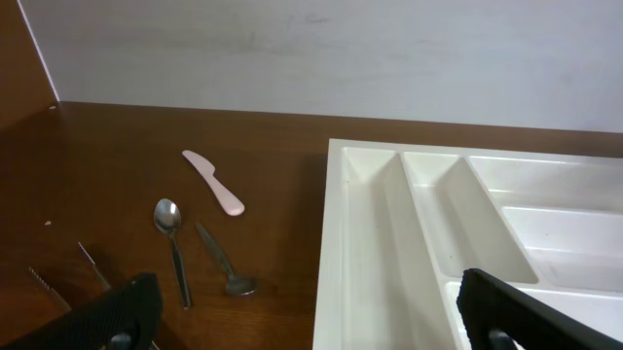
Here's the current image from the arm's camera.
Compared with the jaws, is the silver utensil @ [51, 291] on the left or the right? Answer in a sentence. Aligning the TCP with the silver utensil @ [51, 291] requires a shift to the left.
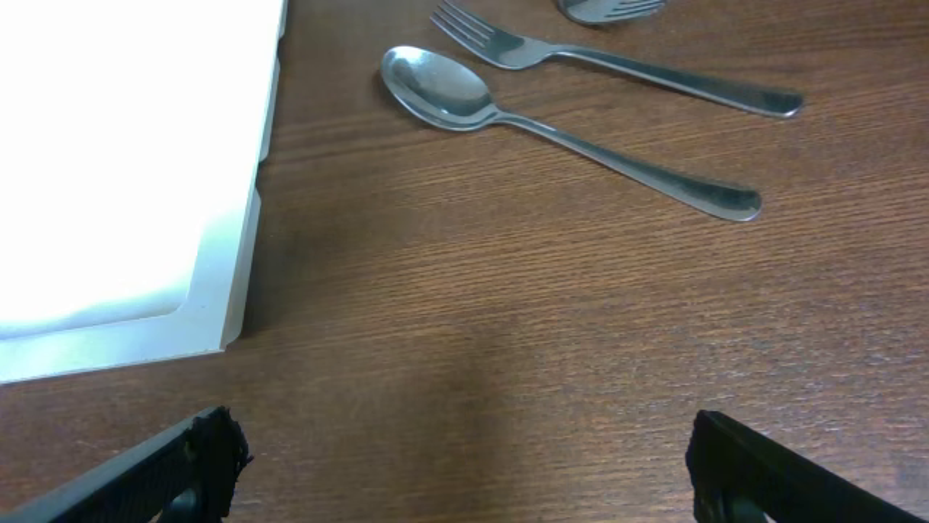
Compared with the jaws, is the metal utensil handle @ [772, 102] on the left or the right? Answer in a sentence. Aligning the TCP with the metal utensil handle @ [772, 102] requires a shift to the right.
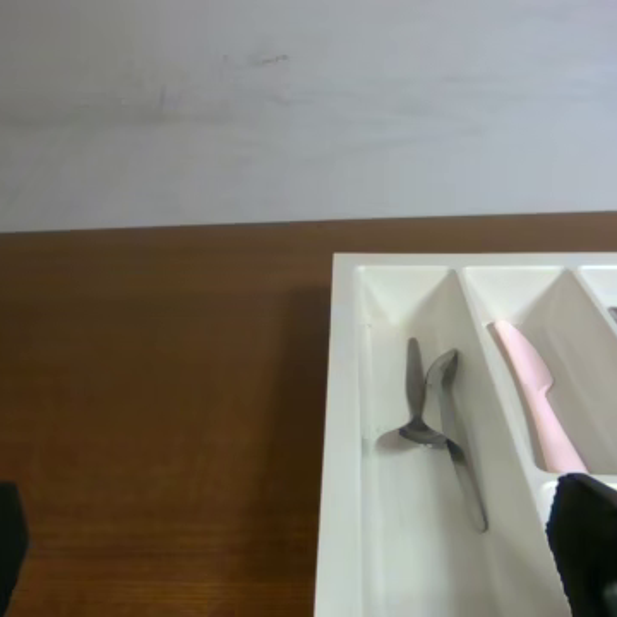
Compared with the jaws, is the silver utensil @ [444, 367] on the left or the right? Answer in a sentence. Aligning the TCP with the silver utensil @ [444, 367] requires a shift to the right.
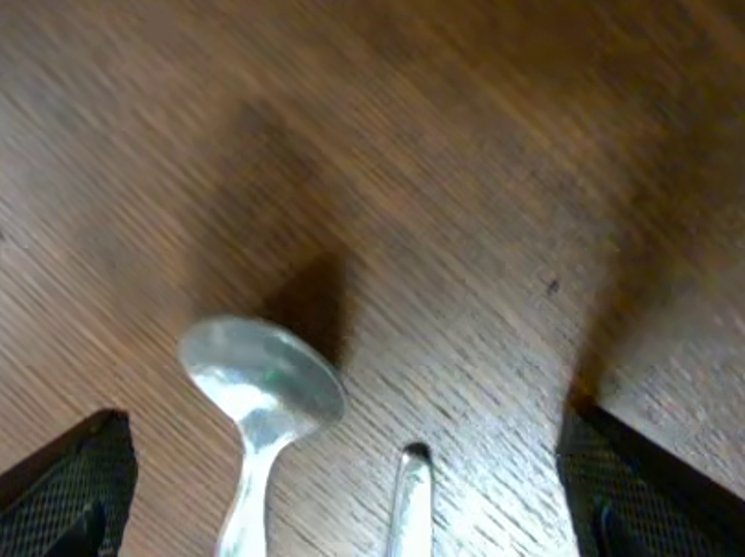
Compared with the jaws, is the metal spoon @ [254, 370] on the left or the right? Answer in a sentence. Aligning the TCP with the metal spoon @ [254, 370] requires a shift to the left.
